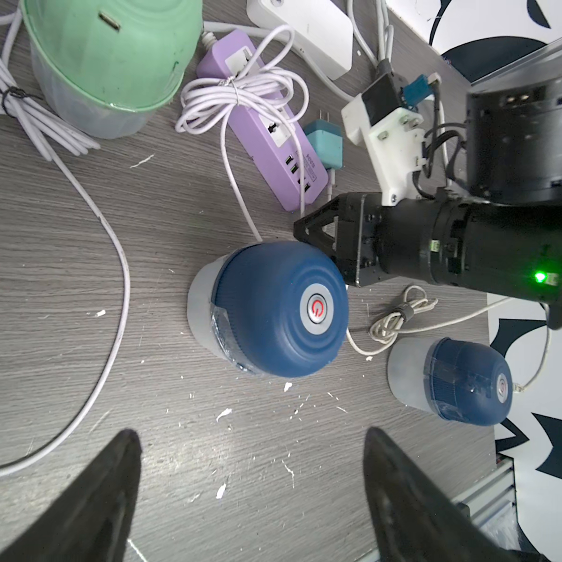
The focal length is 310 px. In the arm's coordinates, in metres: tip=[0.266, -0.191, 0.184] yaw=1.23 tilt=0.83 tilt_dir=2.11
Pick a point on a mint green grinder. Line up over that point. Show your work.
Mint green grinder: at (112, 59)
Where the gripper would land: (114, 372)
Error right in the image ≈ -0.030 m
Error up in the image ≈ 0.152 m
Image right, in the arm's axes = (cos(yaw), sin(yaw)) = (cos(1.23), sin(1.23)) = (0.334, 0.942)
Image up, in the arm's axes = (-sin(yaw), cos(yaw)) = (-0.942, 0.334)
Move = error right × image right + error up × image up = -0.030 × (0.334, 0.942) + 0.152 × (-0.942, 0.334) = (-0.153, 0.023) m
Target = tip + move = (0.266, -0.191) + (-0.153, 0.023) = (0.113, -0.168) m
Distance to move = √((-0.153)² + 0.023²) = 0.155 m
Lined up before moving (within 0.02 m)? 0.155 ≥ 0.02, so no
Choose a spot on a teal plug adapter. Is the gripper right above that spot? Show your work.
Teal plug adapter: at (324, 143)
Where the gripper would land: (114, 372)
Error right in the image ≈ 0.194 m
Error up in the image ≈ 0.208 m
Image right, in the arm's axes = (cos(yaw), sin(yaw)) = (cos(1.23), sin(1.23)) = (0.334, 0.942)
Image up, in the arm's axes = (-sin(yaw), cos(yaw)) = (-0.942, 0.334)
Move = error right × image right + error up × image up = 0.194 × (0.334, 0.942) + 0.208 × (-0.942, 0.334) = (-0.131, 0.252) m
Target = tip + move = (0.266, -0.191) + (-0.131, 0.252) = (0.135, 0.061) m
Distance to move = √((-0.131)² + 0.252²) = 0.284 m
Lined up (within 0.02 m)? 0.284 ≥ 0.02, so no
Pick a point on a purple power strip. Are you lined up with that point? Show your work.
Purple power strip: at (263, 122)
Where the gripper would land: (114, 372)
Error right in the image ≈ 0.110 m
Error up in the image ≈ 0.201 m
Image right, in the arm's axes = (cos(yaw), sin(yaw)) = (cos(1.23), sin(1.23)) = (0.334, 0.942)
Image up, in the arm's axes = (-sin(yaw), cos(yaw)) = (-0.942, 0.334)
Move = error right × image right + error up × image up = 0.110 × (0.334, 0.942) + 0.201 × (-0.942, 0.334) = (-0.153, 0.171) m
Target = tip + move = (0.266, -0.191) + (-0.153, 0.171) = (0.113, -0.020) m
Distance to move = √((-0.153)² + 0.171²) = 0.229 m
Lined up (within 0.02 m)? 0.229 ≥ 0.02, so no
